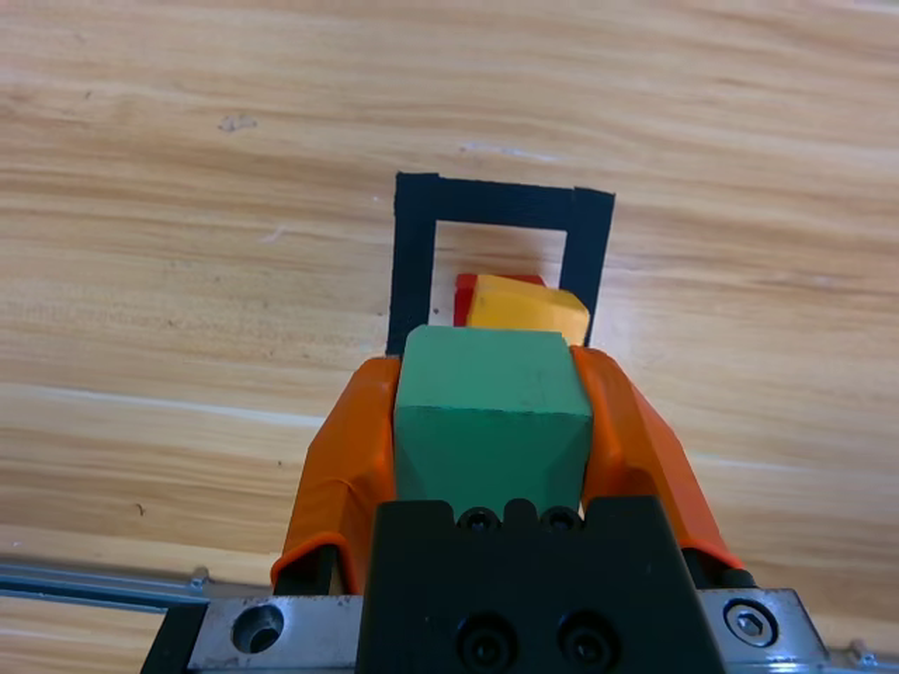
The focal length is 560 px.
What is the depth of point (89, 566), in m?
0.331
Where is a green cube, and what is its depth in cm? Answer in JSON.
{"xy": [492, 410], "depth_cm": 11.2}
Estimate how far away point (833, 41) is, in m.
0.235
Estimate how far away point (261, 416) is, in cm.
29.8
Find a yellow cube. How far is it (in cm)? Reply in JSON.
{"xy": [507, 305], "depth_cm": 18.9}
